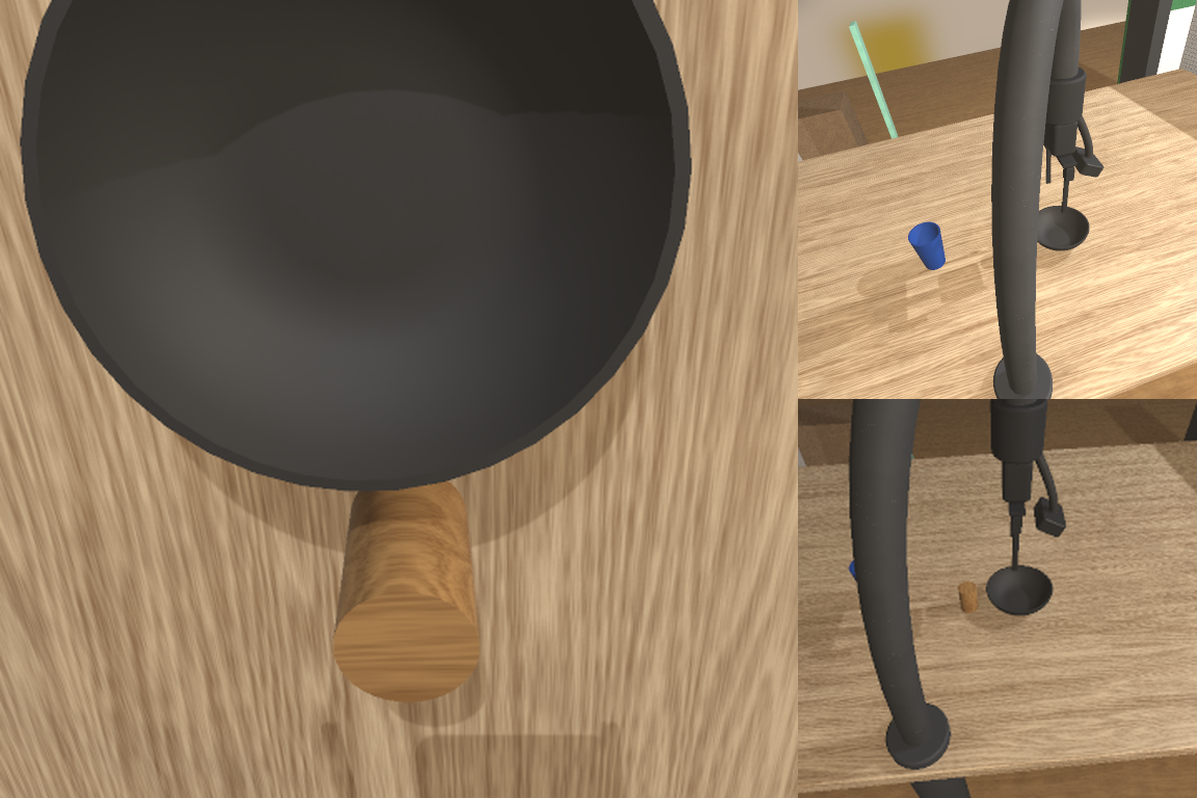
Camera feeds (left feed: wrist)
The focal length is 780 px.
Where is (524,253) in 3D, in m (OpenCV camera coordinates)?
(0.029, -0.034, 0.183)

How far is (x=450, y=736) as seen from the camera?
0.268 metres

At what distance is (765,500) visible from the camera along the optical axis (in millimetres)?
223

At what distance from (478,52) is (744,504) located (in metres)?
0.143

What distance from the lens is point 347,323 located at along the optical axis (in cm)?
19.6

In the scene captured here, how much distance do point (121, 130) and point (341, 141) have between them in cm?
4.7

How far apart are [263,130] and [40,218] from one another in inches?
2.08

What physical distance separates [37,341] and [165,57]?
0.281ft

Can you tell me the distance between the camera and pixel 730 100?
175mm

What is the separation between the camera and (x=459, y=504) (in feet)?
0.713

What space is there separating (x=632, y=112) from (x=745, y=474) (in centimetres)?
11.4

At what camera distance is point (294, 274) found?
0.191m

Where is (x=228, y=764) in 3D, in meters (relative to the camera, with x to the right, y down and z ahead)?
(-0.061, 0.130, 0.278)

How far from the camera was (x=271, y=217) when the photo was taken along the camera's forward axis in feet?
0.607

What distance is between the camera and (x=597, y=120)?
160 millimetres

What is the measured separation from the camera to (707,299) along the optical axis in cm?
19.6

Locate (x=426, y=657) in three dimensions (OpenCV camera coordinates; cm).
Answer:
(0.6, 6.0, 18.2)
